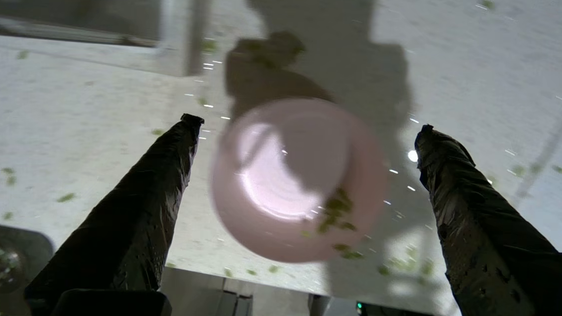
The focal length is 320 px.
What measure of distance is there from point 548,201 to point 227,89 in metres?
0.282

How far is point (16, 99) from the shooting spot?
25.1 centimetres

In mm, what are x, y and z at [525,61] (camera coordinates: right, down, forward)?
(186, -73, 249)

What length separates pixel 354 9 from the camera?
0.240 m

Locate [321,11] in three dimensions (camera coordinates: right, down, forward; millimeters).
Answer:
(30, -108, 241)

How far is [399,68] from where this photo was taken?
25.1 cm

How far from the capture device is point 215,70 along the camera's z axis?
0.248 metres

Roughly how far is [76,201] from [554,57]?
15.85 inches

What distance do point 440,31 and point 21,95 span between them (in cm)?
32.9

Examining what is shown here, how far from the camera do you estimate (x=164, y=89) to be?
24.8cm

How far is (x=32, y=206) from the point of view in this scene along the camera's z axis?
0.916ft

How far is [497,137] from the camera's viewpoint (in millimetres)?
264

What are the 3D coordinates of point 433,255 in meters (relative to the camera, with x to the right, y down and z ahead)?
(0.136, 0.087, 0.290)

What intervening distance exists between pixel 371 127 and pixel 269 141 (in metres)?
0.082

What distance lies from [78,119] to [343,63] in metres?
0.215

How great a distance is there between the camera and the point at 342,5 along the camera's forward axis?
0.787 ft

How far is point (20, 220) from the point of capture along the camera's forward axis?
0.284 meters

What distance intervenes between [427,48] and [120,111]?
24.3 centimetres
